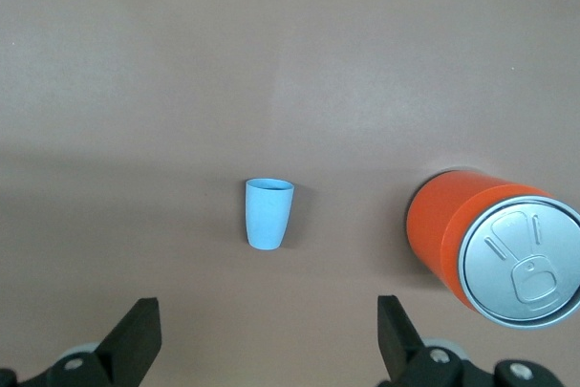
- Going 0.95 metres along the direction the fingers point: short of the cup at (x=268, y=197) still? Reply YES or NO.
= NO.
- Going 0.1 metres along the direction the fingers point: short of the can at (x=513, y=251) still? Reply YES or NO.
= YES.
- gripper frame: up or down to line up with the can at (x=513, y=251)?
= down
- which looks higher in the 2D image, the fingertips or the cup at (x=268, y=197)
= The cup at (x=268, y=197).
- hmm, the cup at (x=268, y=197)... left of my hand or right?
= left
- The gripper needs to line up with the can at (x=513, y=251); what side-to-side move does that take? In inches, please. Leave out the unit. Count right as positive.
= 10.9
